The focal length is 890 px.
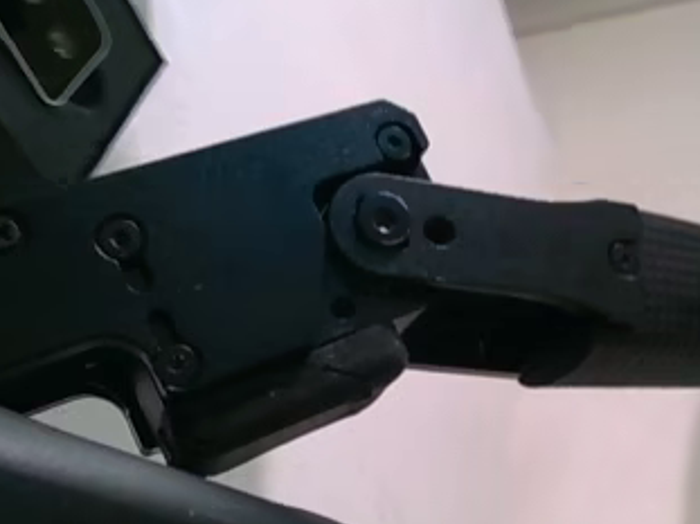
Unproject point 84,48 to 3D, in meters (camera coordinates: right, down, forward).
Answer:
(-0.080, -0.064, 0.289)

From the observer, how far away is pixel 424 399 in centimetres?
61.1

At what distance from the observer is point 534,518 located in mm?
924

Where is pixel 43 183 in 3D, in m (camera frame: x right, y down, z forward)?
(-0.088, -0.022, 0.270)

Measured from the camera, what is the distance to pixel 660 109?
1.29 metres

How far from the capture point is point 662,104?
129.9 centimetres

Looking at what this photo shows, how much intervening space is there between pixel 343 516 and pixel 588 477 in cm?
62.0

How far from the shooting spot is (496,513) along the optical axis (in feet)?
2.37

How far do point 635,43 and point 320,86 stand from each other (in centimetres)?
104.3

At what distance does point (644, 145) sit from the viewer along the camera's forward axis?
126.2 cm

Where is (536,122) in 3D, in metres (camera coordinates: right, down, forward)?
(0.205, -0.151, 0.975)

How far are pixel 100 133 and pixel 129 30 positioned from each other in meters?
0.04

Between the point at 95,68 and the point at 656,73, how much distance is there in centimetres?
121.1

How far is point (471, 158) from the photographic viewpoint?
2.482 feet

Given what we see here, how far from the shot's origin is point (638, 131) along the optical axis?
50.53 inches

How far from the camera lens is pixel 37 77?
10.64 inches
